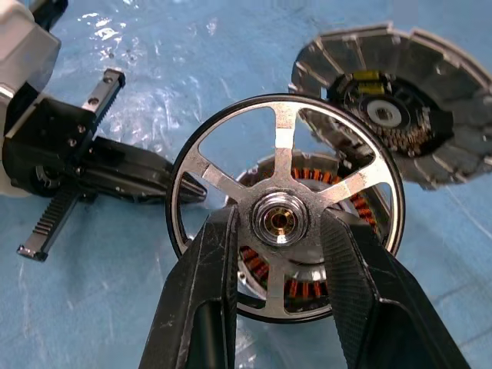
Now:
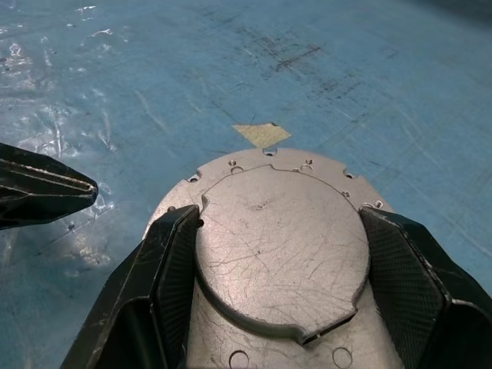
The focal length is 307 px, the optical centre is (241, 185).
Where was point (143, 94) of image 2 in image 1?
[226, 81]
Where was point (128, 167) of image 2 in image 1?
[214, 139]
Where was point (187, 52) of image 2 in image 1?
[262, 43]
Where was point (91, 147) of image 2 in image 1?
[189, 123]
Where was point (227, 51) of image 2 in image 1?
[295, 41]
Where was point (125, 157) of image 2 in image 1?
[212, 131]
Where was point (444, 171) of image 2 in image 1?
hidden
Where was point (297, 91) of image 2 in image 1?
hidden
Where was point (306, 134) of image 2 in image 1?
hidden
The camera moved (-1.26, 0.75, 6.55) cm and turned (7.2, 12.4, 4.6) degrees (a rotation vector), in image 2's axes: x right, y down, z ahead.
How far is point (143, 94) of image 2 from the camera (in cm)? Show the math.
In image 1: (226, 81)
Lens distortion: small
With the camera's turn undone = (226, 81) rotated by (-7.2, -12.4, -4.6) degrees = (152, 124)
Parallax in y = 124 - 94 = 30 px
Pixels from centre = 124 - 185 = -61 px
Depth = (focal length * move down - pixels from centre * move ahead) / parallax = (307 * 0.75 - (-61) * 6.55) / 30 = (230.25 - (-399.55)) / 30 = 629.8 / 30 = 21.0 cm
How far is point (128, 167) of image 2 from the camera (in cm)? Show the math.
In image 1: (214, 139)
Lens distortion: small
With the camera's turn undone = (214, 139) rotated by (-7.2, -12.4, -4.6) degrees = (143, 182)
Parallax in x = 143 - 128 = 15 px
Pixels from centre = 143 - 241 = -98 px
Depth = (focal length * move right - pixels from centre * move ahead) / parallax = (307 * (-1.26) - (-98) * 6.55) / 15 = (-386.82 - (-641.9)) / 15 = 255.08 / 15 = 17.0 cm
